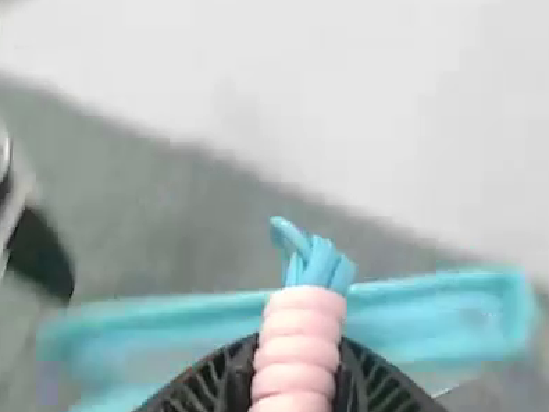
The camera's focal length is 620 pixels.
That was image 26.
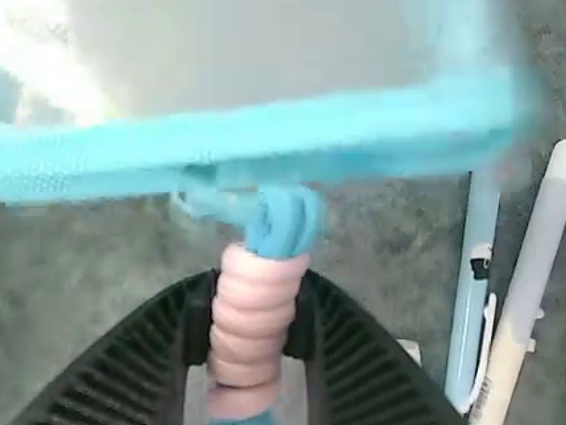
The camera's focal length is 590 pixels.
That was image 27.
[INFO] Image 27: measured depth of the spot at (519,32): 22 cm
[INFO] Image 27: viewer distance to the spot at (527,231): 23 cm
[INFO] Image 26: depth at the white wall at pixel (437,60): 49 cm
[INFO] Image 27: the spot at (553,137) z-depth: 23 cm
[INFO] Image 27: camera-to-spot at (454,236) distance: 23 cm
